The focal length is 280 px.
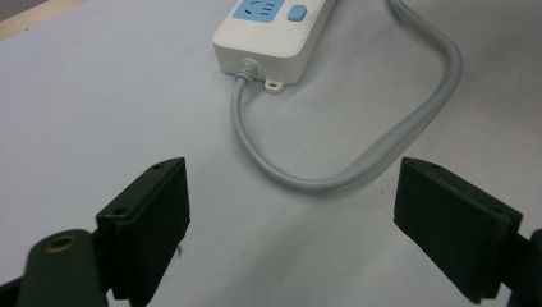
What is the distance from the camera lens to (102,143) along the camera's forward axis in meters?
0.202

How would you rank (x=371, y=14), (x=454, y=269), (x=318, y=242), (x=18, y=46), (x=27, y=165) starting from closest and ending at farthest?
(x=454, y=269)
(x=318, y=242)
(x=27, y=165)
(x=371, y=14)
(x=18, y=46)

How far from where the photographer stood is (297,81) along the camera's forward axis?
0.693 feet

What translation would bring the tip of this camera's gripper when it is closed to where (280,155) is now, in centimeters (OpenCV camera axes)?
(-0.3, -0.6, 7.0)

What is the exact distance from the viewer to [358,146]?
181mm

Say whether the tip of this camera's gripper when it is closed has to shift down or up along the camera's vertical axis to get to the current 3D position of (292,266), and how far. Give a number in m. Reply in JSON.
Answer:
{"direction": "down", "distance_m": 0.052}

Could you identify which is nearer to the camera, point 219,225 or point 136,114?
point 219,225

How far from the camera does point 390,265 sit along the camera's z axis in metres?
0.142

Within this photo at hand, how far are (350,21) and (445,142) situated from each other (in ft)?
0.463

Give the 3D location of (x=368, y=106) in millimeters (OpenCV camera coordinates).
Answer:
(70, -33, 198)

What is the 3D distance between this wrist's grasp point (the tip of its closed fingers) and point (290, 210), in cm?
5.5

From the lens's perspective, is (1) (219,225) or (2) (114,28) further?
(2) (114,28)

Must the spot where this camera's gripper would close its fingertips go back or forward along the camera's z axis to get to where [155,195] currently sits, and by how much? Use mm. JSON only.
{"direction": "back", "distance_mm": 39}

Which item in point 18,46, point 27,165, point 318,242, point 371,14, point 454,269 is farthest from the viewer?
point 18,46

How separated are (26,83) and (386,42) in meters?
0.316

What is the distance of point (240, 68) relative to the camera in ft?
0.703

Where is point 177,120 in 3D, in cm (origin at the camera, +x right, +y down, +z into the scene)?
(-7.0, -2.5, 20.7)

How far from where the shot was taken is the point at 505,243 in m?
0.063

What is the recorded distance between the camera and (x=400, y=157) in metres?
0.174

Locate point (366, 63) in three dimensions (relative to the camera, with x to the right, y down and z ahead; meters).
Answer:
(0.076, -0.072, 0.221)

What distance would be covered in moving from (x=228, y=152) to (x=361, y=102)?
0.101 m

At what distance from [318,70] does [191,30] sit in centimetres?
13.4

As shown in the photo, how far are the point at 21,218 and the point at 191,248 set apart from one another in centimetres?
11.6

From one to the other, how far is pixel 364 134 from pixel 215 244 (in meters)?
0.117

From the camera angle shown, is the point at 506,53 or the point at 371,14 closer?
the point at 506,53

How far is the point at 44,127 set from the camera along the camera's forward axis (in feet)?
0.707

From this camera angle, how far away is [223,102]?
0.212 meters
